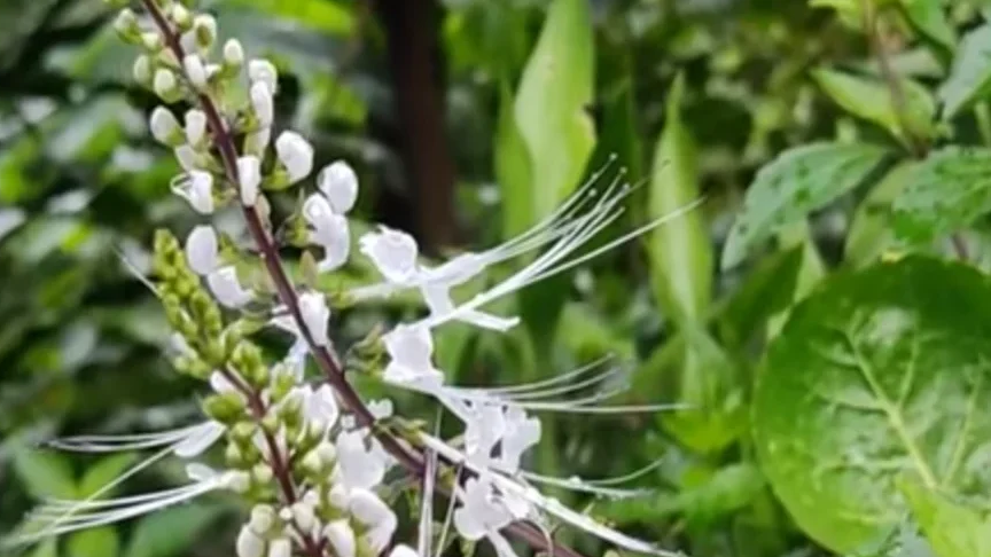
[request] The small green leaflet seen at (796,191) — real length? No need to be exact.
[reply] 5 cm
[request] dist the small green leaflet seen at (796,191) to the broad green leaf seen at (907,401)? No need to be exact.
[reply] 8 cm
